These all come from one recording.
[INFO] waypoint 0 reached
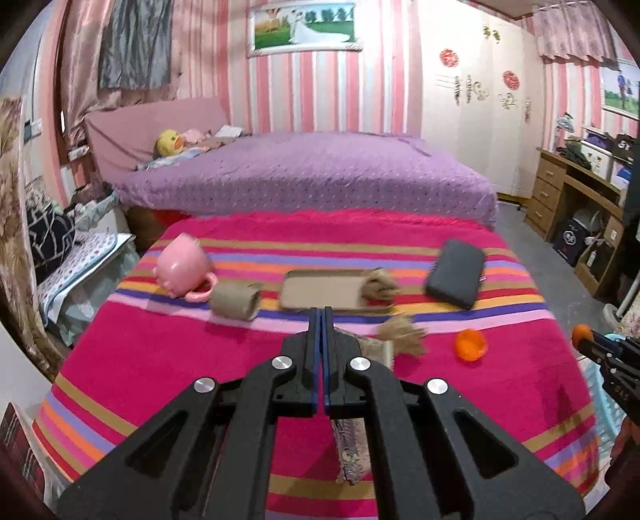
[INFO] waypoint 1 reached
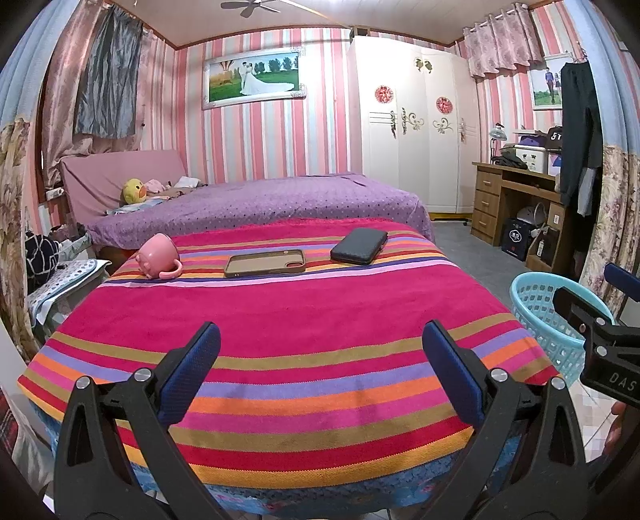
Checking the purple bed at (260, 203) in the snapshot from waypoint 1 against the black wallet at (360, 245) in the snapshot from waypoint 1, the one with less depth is the black wallet.
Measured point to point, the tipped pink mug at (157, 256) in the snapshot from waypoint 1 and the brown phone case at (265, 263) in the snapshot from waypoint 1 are 8.3 in apart.
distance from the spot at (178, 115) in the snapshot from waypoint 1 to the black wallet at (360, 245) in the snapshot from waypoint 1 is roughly 132.7 in
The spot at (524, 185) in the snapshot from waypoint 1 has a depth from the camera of 54.0 in.
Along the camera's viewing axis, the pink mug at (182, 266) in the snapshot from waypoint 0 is 11.6 in out.
